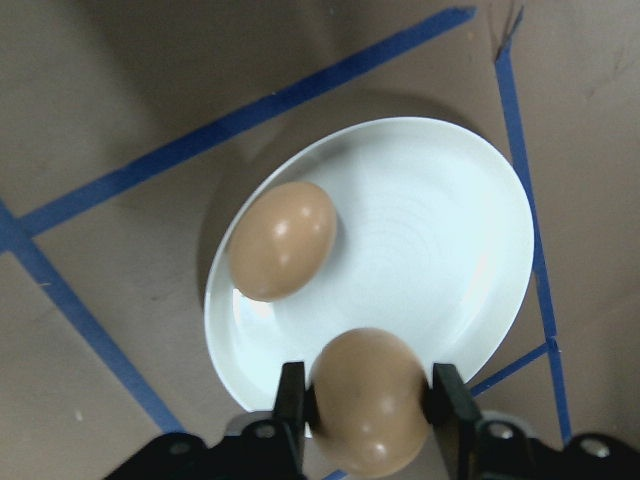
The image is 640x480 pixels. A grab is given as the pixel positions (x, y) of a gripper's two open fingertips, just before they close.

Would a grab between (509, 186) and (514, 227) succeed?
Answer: No

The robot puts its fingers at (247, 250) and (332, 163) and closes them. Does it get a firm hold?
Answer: No

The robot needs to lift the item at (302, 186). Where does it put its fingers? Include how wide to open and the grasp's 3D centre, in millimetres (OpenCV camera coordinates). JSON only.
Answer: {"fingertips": [[202, 171], [358, 247]], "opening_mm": 85, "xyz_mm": [-17, -13, 212]}

